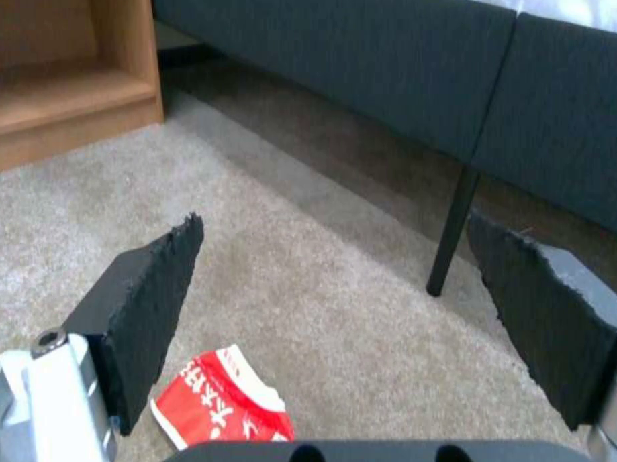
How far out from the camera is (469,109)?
0.415 meters

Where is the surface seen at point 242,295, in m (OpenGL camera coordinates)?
(-0.100, -0.073, -0.500)

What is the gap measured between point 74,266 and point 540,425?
675mm

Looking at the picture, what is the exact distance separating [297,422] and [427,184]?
563 mm

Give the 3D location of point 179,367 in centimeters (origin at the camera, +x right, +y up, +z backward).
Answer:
(-16.1, -12.8, -41.2)

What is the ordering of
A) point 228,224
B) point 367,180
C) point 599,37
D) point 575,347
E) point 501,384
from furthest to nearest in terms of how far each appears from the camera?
point 367,180 > point 228,224 > point 501,384 > point 599,37 > point 575,347

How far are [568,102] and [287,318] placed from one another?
1.298 feet

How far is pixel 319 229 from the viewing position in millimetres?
629

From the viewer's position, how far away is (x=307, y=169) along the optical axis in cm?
77.2

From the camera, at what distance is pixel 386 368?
1.461ft

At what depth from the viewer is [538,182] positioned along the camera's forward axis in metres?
0.391

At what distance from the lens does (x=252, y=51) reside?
616 mm

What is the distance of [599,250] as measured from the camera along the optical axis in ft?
2.205

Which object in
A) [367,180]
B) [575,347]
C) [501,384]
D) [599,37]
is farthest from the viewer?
[367,180]

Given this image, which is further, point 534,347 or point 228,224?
point 228,224

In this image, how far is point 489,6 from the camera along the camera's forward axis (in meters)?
0.375

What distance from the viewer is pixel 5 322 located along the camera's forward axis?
424 millimetres

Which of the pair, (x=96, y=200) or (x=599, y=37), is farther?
(x=96, y=200)

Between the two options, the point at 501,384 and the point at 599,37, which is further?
the point at 501,384

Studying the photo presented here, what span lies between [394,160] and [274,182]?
0.327 metres

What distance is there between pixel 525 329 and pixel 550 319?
10 millimetres

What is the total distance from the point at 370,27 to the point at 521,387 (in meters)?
0.433

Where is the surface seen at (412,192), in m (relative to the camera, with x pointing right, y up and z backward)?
(0.240, 0.068, -0.754)
